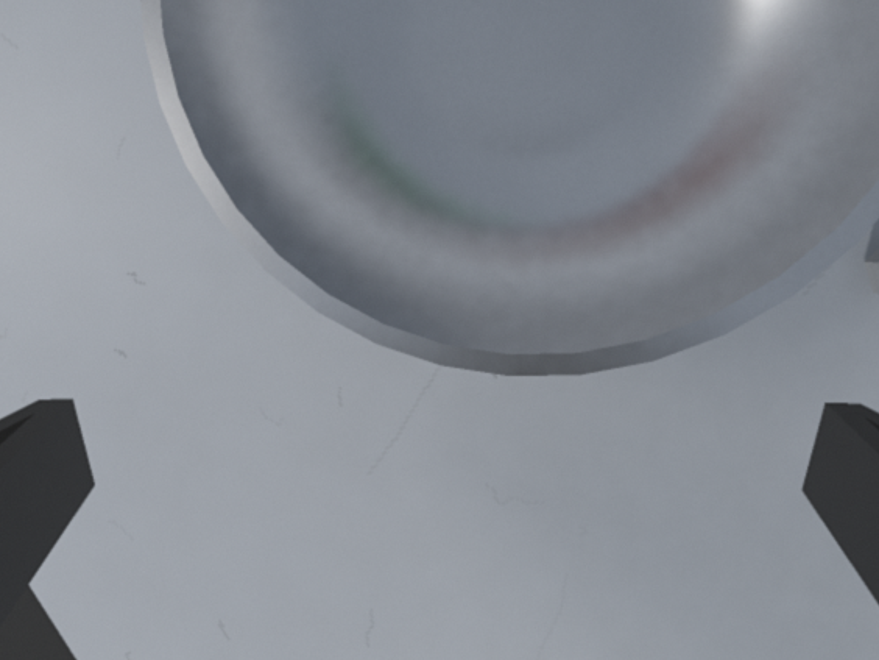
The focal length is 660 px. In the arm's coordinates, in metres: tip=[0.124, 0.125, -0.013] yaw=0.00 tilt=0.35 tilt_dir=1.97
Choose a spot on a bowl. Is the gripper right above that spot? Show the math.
Bowl: pixel (543, 114)
Where the gripper would land: (475, 375)
Gap right in the image: about 0.012 m
Gap up in the image: about 0.047 m
Image right, in the arm's axes = (cos(yaw), sin(yaw)) = (cos(0.00), sin(0.00)) = (1.000, 0.000)
Image up, in the arm's axes = (-sin(yaw), cos(yaw)) = (0.000, 1.000)
Move = gap right * image right + gap up * image up = 0.012 * (1.000, 0.000) + 0.047 * (0.000, 1.000) = (0.012, 0.047) m
New position = tip + move = (0.124, 0.125) + (0.012, 0.047) = (0.136, 0.172) m
Distance to move = sqrt(0.012^2 + 0.047^2) = 0.049 m
Lined up (within 0.02 m)? 0.049 >= 0.02, so no
